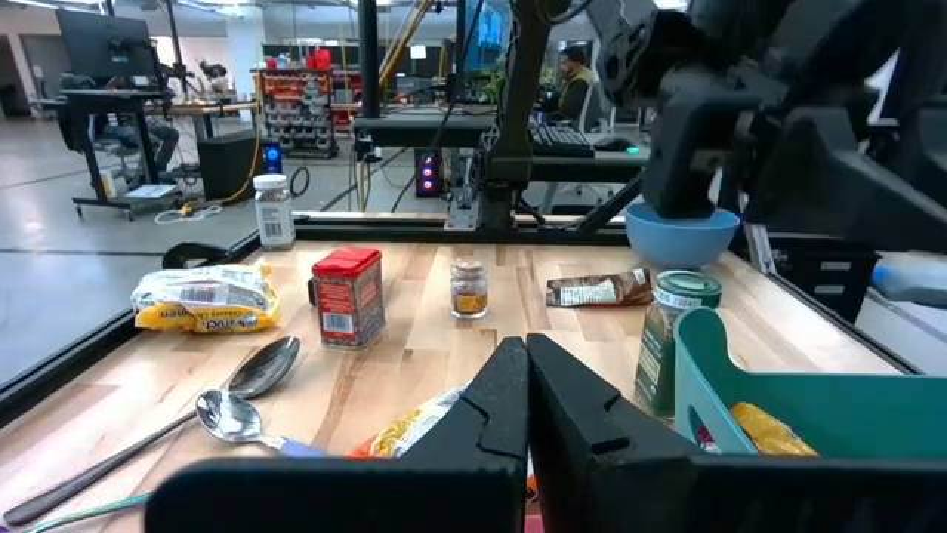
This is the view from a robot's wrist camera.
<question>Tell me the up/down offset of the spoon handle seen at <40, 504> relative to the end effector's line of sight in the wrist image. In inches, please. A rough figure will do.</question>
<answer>down by 7</answer>
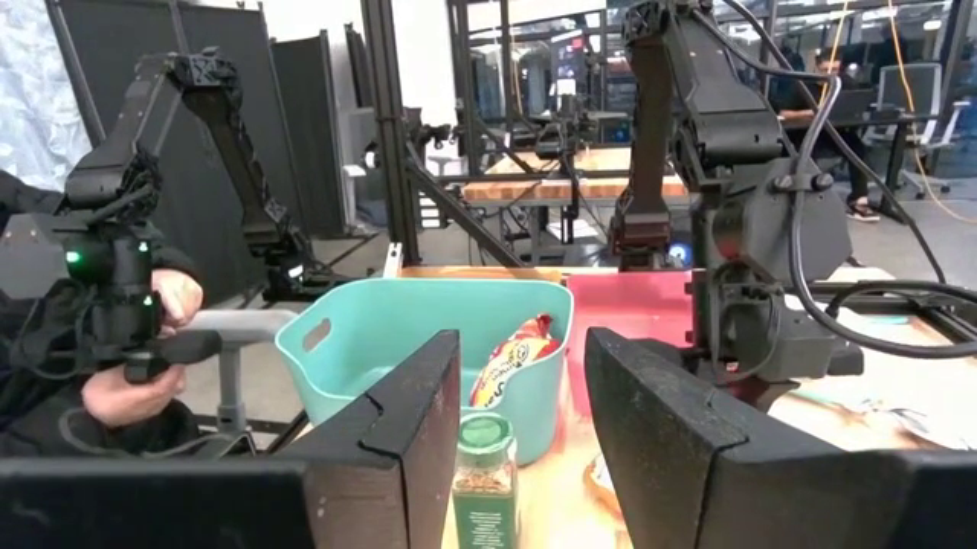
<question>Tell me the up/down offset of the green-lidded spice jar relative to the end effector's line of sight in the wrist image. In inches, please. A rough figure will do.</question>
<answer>down by 7</answer>
